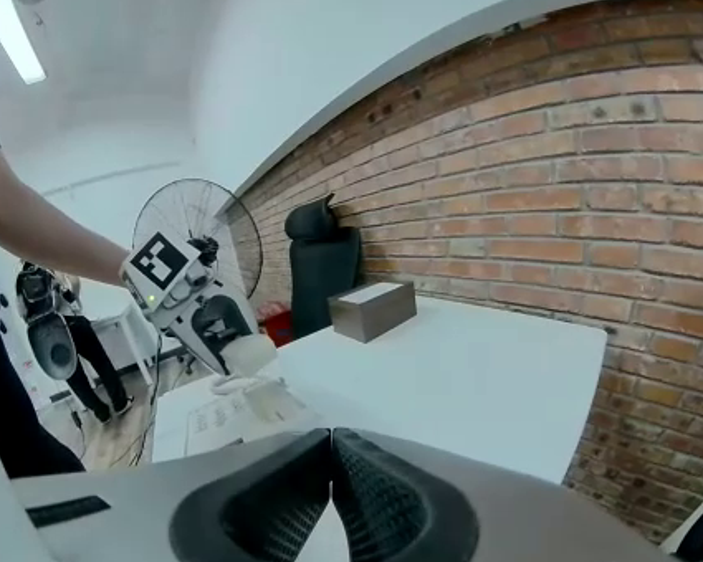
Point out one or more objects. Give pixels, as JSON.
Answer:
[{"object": "brick wall", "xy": [659, 207]}]

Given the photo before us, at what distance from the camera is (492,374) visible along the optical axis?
1.267 ft

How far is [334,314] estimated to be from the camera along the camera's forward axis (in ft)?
2.133

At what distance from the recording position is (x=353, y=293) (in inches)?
26.68

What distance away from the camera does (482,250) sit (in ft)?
2.173

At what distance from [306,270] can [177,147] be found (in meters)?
2.669

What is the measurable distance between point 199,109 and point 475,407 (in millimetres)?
3192

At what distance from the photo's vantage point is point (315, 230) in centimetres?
103.7

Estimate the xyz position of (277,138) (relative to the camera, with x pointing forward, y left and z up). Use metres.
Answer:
(1.086, 0.339, 0.685)

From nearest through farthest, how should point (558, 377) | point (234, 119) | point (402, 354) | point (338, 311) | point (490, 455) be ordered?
point (490, 455) → point (558, 377) → point (402, 354) → point (338, 311) → point (234, 119)

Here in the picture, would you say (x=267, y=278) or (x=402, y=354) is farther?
(x=267, y=278)

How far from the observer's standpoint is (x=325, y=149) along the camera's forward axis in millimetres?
1070

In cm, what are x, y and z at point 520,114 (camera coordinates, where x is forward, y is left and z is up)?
(48.7, -40.0, 39.7)

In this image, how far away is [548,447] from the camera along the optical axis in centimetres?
22.2

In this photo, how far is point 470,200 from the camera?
0.653 meters

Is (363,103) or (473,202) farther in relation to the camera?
(363,103)

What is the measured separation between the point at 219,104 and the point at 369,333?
6.957ft

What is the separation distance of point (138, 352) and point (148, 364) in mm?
508
